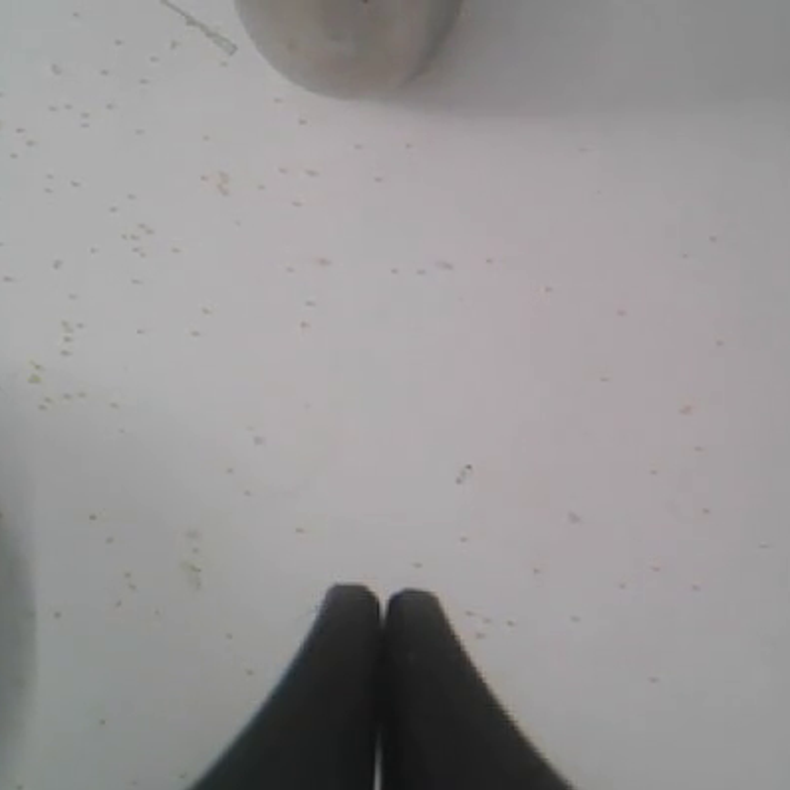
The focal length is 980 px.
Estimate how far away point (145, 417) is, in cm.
33.6
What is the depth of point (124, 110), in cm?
35.4
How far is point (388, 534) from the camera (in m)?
0.325
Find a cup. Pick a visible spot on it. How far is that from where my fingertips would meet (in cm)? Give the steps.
Where the fingertips would meet: at (384, 696), depth ≈ 12.0 cm
Cup: at (348, 40), depth ≈ 30.5 cm
Ahead = object depth − fingertip depth = 30.5 − 12.0 = 18.5 cm
Right of the fingertips ≈ -1.2 cm
Down from the fingertips ≈ -15.5 cm
Straight-line distance = √(ahead² + right² + down²) = √(18.5² + (-1.2)² + (-15.5)²) = 24.2 cm
